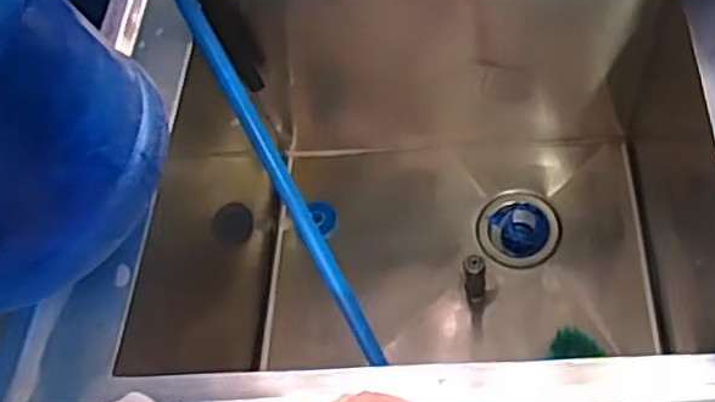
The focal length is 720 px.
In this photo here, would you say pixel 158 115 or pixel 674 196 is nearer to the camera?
pixel 158 115

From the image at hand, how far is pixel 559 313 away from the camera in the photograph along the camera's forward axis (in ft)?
3.126

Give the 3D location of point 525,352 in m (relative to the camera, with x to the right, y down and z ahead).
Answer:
(0.228, 0.201, 0.956)

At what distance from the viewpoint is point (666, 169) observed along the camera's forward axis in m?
0.977

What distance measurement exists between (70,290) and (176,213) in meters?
0.372

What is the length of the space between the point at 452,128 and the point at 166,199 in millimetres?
418

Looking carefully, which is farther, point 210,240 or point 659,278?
point 210,240

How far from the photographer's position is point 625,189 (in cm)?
97.4

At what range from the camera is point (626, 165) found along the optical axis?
0.994 meters

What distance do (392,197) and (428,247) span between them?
0.098m

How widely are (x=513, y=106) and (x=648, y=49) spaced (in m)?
0.276

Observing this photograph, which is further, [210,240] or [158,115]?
[210,240]

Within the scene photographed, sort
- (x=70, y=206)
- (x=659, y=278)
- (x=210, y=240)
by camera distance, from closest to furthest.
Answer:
(x=70, y=206), (x=659, y=278), (x=210, y=240)

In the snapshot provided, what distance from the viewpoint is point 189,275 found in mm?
1025

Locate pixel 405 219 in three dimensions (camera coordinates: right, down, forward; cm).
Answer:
(7.5, 2.5, 105.3)

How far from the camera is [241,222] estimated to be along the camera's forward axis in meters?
1.054

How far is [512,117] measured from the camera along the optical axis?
1.064 meters

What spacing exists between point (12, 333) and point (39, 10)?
0.272 meters

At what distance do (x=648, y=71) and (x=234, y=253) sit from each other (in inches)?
23.93

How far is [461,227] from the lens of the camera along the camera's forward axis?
1.028 meters

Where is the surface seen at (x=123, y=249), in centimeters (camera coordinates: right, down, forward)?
(-19.2, 3.8, 66.1)

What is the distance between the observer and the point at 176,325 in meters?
1.008

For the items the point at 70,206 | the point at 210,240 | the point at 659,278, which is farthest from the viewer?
the point at 210,240
